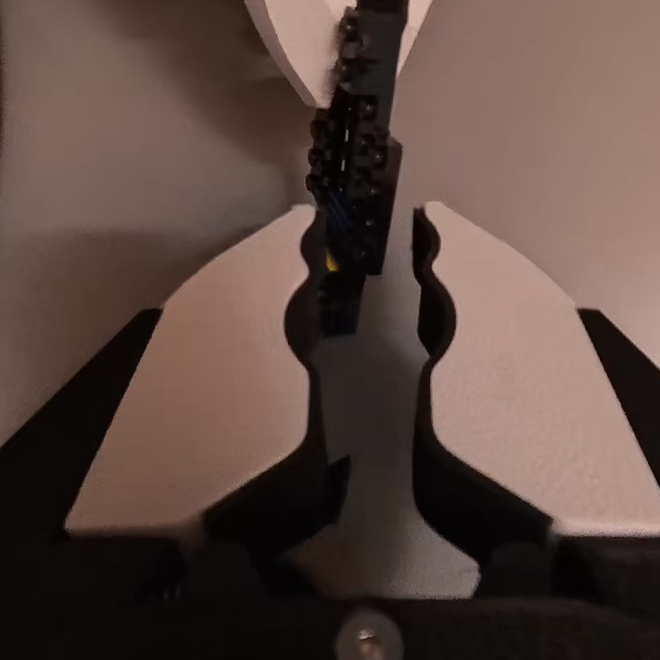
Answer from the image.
The camera is separated from the point at 149,421 by 3 inches.
Of the point at 40,55 and the point at 376,67, the one in front from the camera's view is the point at 376,67.
From the viewpoint of this photo, the point at 510,489 is 3 inches away.
